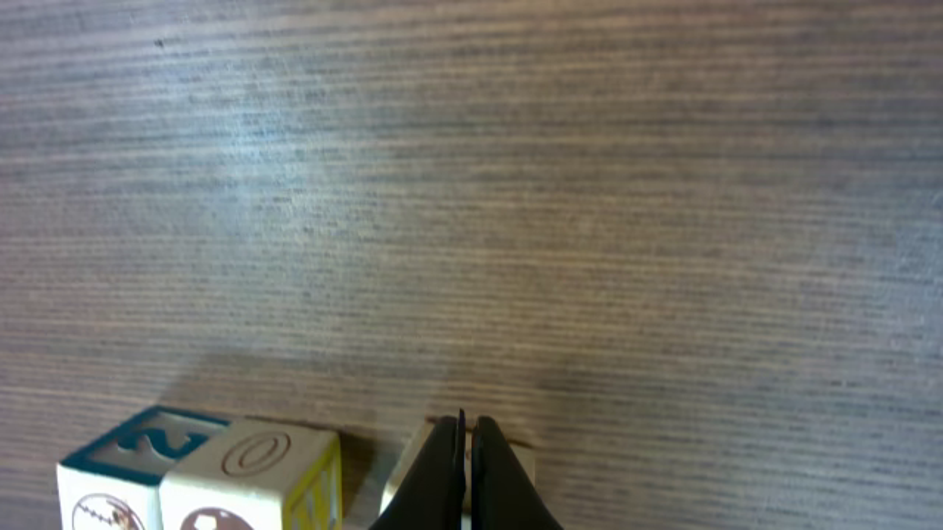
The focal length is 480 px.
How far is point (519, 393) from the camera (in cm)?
11.8
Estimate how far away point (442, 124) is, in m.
0.11
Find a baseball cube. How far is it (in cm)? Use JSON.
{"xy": [257, 483], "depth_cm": 10.5}
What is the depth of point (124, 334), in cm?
13.6
